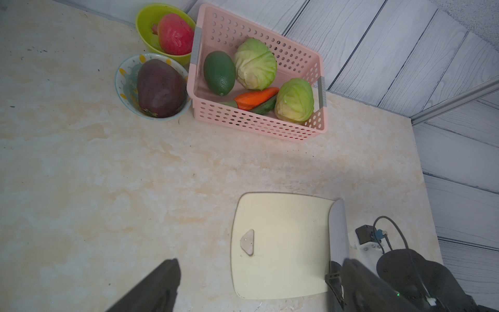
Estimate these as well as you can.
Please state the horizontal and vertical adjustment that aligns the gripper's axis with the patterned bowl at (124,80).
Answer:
Left: 21.6 cm, then up: 6.7 cm.
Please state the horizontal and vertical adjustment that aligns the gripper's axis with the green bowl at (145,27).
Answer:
Left: 20.9 cm, then up: 15.2 cm.
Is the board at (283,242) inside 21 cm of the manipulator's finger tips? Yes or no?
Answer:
No.
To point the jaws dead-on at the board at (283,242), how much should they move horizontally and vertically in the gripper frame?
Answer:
Right: 6.6 cm, then down: 22.6 cm.
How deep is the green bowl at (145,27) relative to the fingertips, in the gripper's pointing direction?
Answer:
About 35.3 cm.
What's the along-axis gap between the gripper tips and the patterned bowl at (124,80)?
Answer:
About 25.7 cm.
